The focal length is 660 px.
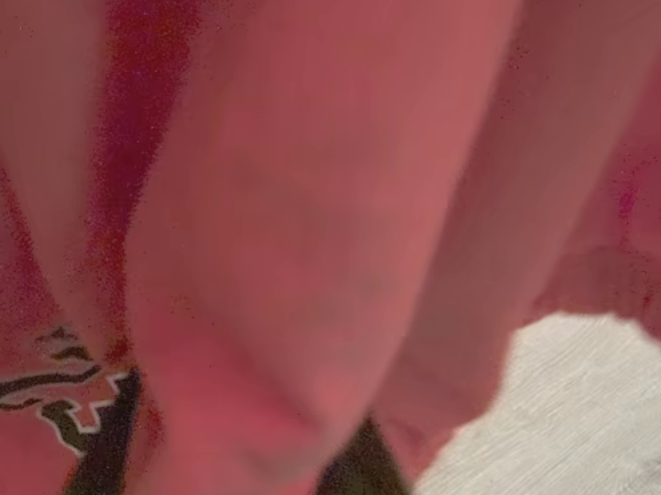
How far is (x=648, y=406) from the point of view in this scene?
102.1 cm

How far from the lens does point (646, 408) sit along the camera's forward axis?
101.4 cm

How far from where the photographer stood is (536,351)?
108.3cm

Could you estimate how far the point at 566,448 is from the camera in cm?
91.7

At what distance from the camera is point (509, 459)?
0.88m

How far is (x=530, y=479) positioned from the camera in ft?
2.82

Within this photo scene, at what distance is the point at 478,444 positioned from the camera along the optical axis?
895 millimetres

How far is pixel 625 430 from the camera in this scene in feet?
3.17
